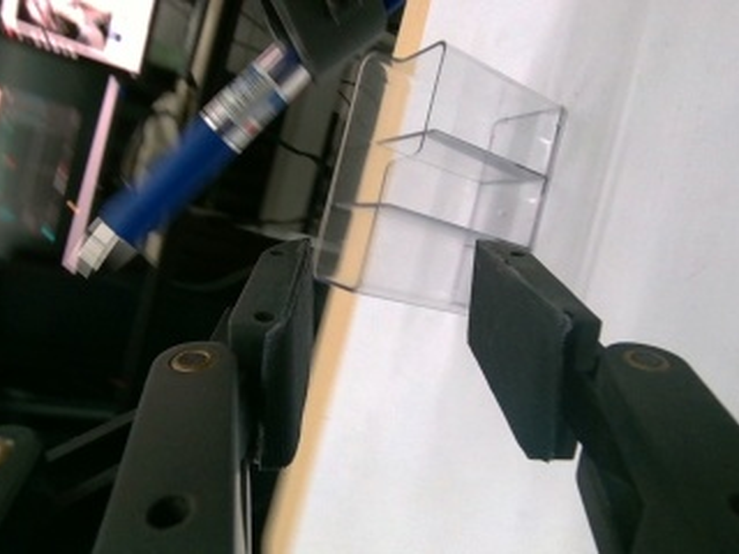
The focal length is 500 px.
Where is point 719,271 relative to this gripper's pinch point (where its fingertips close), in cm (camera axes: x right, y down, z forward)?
(12.7, -0.9, 8.2)

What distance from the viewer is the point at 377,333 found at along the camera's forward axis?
404mm

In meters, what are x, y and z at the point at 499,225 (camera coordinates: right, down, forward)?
(0.069, -0.027, 0.266)

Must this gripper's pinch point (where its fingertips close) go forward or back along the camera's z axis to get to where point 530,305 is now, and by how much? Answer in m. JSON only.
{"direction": "back", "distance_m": 0.028}

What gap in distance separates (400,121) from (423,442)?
0.665ft

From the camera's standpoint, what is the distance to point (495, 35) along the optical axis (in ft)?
1.14

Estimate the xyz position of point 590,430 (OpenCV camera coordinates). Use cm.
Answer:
(3.1, 2.1, 7.0)

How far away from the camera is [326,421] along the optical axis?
0.45 m

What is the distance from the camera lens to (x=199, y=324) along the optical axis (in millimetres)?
1652

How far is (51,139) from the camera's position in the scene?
137.0 centimetres

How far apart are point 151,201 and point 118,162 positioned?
1.51m

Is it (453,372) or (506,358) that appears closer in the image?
(506,358)

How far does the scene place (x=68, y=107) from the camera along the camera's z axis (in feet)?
4.51

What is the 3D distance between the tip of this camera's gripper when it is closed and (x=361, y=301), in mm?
329

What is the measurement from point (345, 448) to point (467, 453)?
15.0 centimetres

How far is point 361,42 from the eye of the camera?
0.409ft

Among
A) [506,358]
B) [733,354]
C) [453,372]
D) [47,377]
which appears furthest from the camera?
[47,377]

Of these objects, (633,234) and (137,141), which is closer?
(633,234)

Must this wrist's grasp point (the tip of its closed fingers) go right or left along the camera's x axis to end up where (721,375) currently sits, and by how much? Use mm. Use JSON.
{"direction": "right", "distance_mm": 122}

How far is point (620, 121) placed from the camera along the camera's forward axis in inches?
9.74

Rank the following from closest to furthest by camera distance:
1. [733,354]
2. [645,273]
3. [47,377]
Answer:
[733,354], [645,273], [47,377]

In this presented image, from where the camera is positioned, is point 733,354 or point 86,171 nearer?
point 733,354

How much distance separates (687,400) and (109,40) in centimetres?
168.7

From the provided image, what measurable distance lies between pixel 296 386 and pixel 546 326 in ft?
0.14

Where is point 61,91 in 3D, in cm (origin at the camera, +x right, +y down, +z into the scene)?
(-86.3, -52.0, 136.7)

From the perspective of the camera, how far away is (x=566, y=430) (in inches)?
3.10

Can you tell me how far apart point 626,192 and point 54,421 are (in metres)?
1.83
